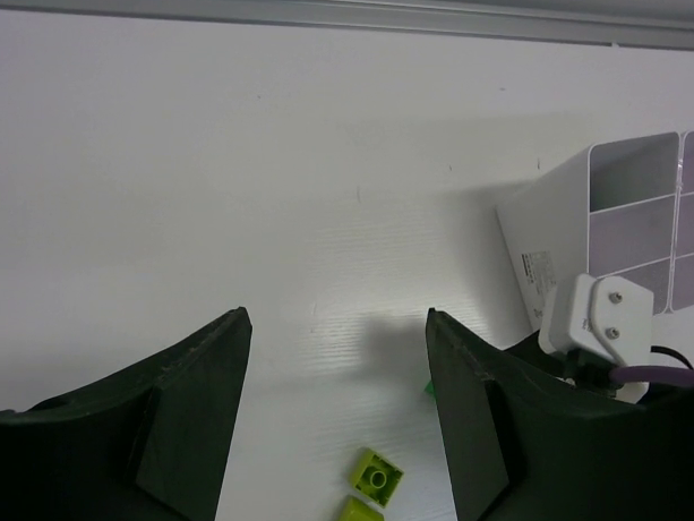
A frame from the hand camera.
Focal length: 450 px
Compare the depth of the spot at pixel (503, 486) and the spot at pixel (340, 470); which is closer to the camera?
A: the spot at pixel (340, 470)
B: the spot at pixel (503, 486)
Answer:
B
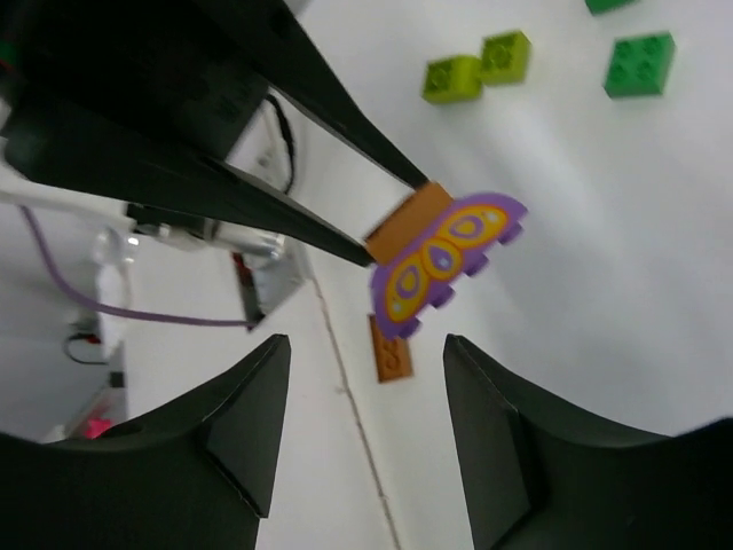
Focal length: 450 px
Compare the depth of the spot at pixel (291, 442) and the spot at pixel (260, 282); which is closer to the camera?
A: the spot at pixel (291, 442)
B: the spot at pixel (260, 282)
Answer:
A
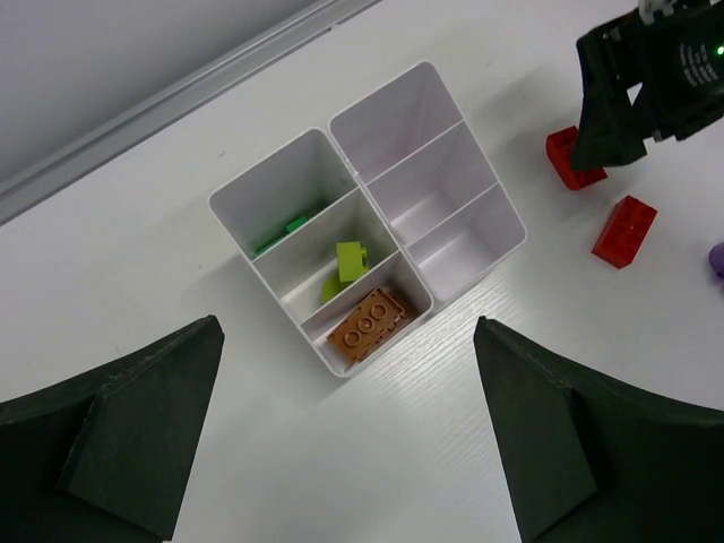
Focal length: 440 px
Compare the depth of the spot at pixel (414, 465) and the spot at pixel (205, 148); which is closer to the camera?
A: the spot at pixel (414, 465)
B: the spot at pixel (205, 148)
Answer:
A
